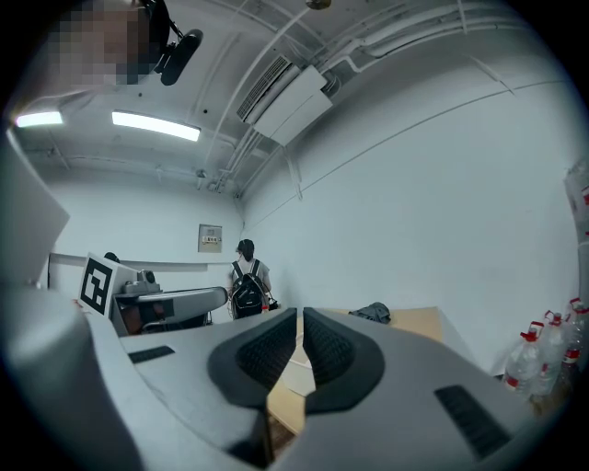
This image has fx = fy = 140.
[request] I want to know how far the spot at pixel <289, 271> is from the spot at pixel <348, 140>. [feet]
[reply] 5.8 ft
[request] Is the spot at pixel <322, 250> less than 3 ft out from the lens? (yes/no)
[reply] no
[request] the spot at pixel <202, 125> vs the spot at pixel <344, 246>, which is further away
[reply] the spot at pixel <202, 125>
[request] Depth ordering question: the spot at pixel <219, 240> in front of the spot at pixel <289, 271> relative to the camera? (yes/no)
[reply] no
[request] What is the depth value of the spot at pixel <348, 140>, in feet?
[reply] 4.3 ft
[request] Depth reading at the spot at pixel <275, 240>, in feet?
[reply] 6.8 ft
